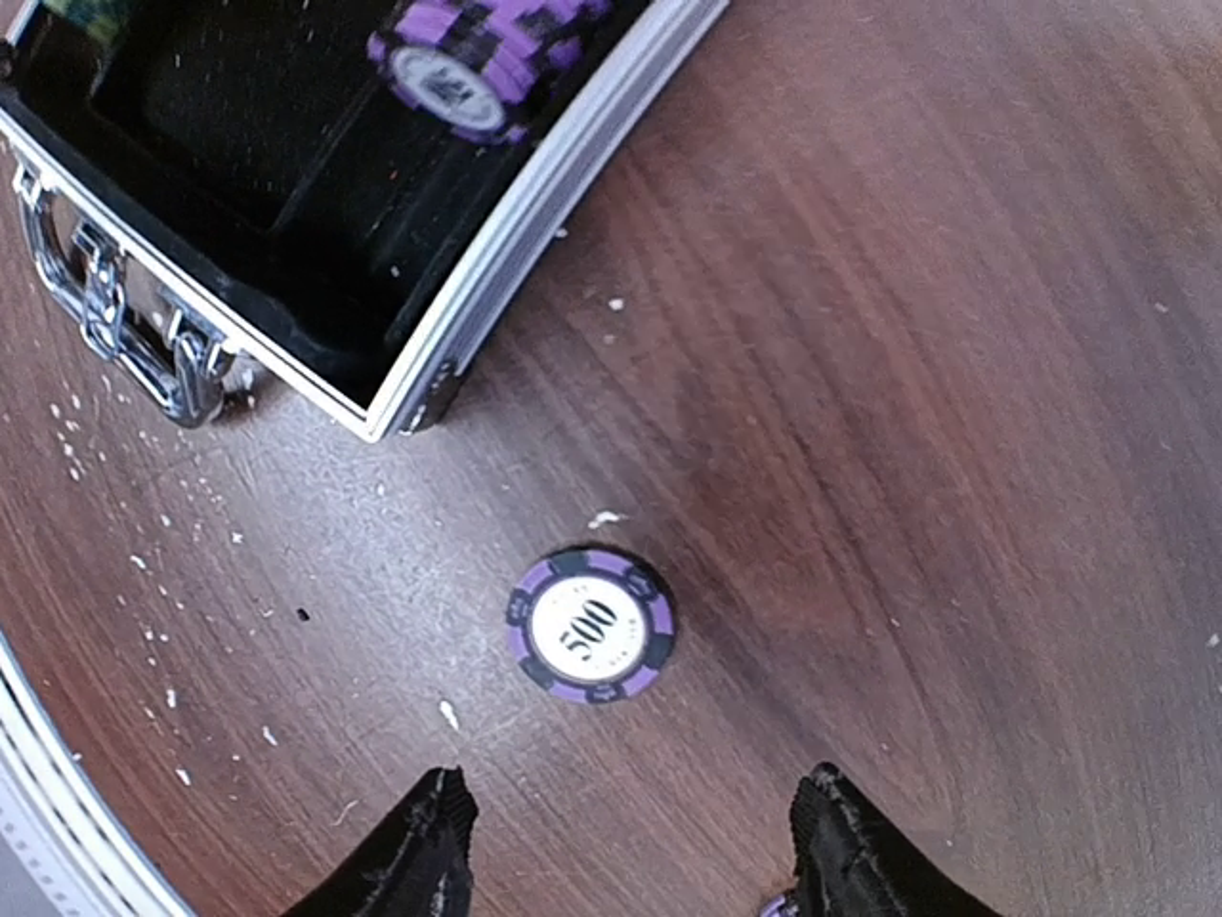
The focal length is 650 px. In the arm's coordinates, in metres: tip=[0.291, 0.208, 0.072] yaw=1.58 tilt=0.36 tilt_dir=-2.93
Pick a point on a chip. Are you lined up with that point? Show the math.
Chip: at (592, 619)
Going straight down, the gripper lands at: (647, 670)
Gap right in the image ≈ -0.013 m
Gap up in the image ≈ 0.013 m
Image right, in the arm's axes = (cos(yaw), sin(yaw)) = (cos(1.58), sin(1.58)) = (-0.009, 1.000)
Image up, in the arm's axes = (-sin(yaw), cos(yaw)) = (-1.000, -0.009)
Move = gap right · image right + gap up · image up = -0.013 · (-0.009, 1.000) + 0.013 · (-1.000, -0.009) = (-0.013, -0.013) m
New position = tip + move = (0.291, 0.208) + (-0.013, -0.013) = (0.278, 0.195) m
Length of the move = √((-0.013)² + (-0.013)²) = 0.018 m
Lined up (within 0.02 m)? 0.018 < 0.02, so yes
